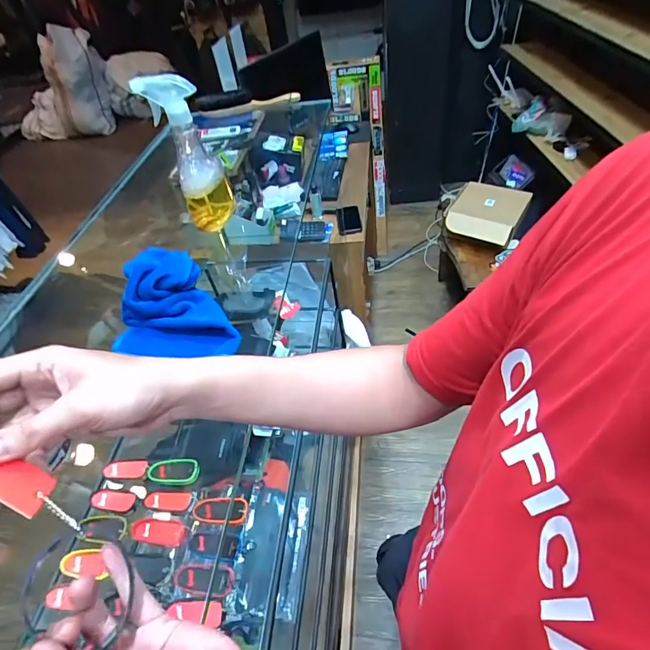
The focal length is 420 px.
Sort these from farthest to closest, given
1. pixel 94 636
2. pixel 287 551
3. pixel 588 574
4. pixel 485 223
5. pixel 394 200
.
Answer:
pixel 394 200 → pixel 485 223 → pixel 287 551 → pixel 94 636 → pixel 588 574

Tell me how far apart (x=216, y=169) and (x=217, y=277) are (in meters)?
0.722

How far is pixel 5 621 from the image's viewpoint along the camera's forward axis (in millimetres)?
1317

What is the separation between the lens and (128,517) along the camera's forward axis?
649 millimetres

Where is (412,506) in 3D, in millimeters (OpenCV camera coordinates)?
(306, 636, 1460)

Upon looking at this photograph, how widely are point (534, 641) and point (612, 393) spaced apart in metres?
0.142

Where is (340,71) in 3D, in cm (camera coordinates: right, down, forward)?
(6.1, -100.0, 166.0)

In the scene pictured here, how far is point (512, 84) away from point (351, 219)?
130.8 centimetres

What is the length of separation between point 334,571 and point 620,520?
1.292 m

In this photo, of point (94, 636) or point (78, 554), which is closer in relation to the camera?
point (94, 636)

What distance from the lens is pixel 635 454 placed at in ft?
0.595

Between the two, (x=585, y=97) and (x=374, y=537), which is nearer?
(x=374, y=537)

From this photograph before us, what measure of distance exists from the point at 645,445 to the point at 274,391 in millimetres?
251

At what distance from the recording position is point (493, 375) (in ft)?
1.036

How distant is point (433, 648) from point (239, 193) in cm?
124.5

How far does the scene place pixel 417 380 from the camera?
0.406m

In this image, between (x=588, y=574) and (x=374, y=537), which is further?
(x=374, y=537)

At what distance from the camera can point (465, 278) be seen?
1.522 metres

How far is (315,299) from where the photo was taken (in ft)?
4.565

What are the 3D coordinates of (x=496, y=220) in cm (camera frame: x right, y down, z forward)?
(64.2, -39.0, 156.0)

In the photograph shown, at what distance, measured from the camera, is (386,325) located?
205.1 cm

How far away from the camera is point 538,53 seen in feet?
6.066

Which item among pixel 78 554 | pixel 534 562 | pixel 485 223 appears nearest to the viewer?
pixel 534 562
